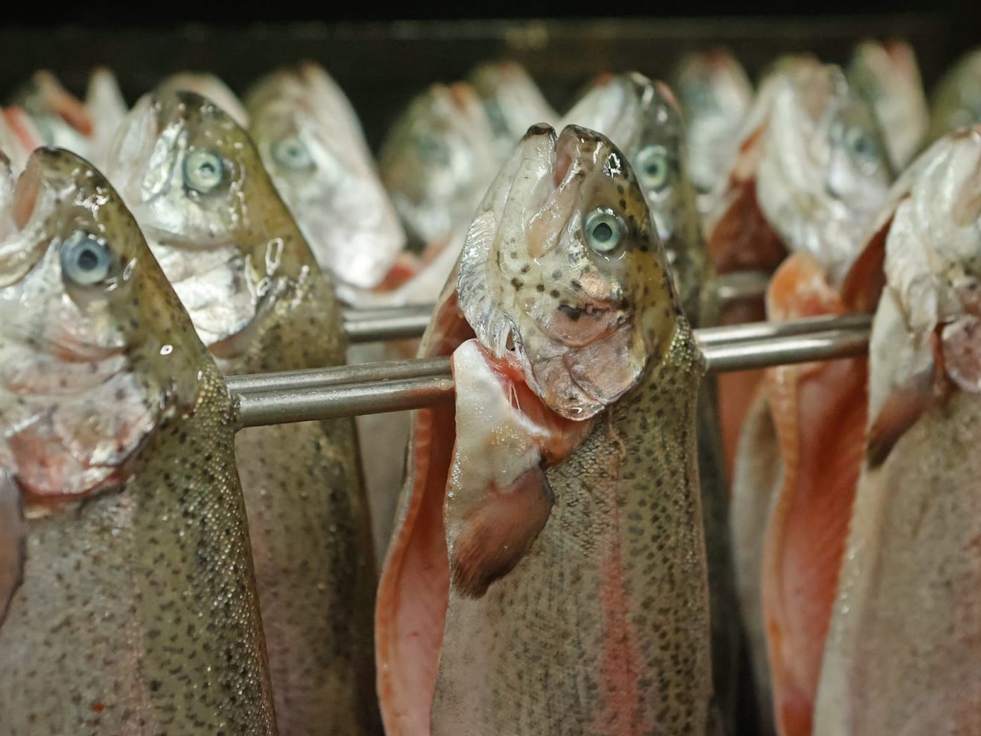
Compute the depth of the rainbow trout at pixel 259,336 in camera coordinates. ~44.9 centimetres
